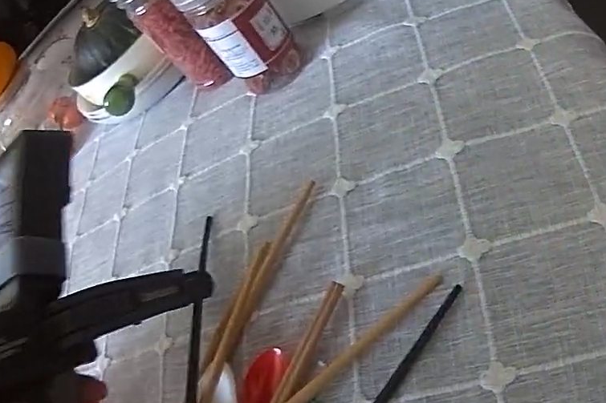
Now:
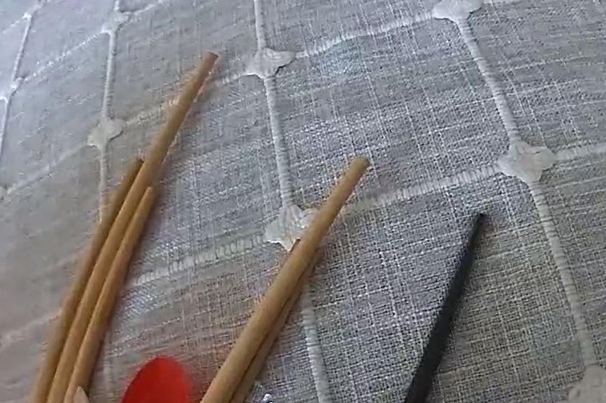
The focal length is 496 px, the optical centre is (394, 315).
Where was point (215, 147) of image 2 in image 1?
[312, 238]
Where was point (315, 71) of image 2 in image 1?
[368, 194]
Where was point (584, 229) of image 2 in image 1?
[501, 286]
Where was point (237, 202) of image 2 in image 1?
[322, 270]
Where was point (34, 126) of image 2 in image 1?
[198, 212]
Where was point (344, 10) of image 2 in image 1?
[386, 153]
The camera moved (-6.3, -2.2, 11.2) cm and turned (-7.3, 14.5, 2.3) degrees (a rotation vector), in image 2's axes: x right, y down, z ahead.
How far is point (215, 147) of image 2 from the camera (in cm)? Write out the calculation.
Same point in image 1: (312, 238)
Lens distortion: too large to triangulate
Depth by eye ≈ 15.3 cm
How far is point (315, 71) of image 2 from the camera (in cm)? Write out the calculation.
Same point in image 1: (368, 194)
Lens distortion: too large to triangulate
Depth by eye ≈ 15.3 cm
